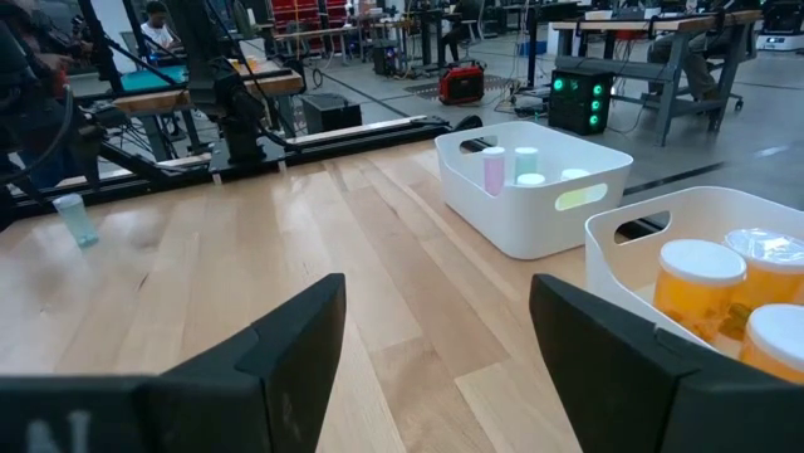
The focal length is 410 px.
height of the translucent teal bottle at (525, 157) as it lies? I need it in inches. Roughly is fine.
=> 3
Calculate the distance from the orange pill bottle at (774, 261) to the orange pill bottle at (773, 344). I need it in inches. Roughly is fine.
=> 3
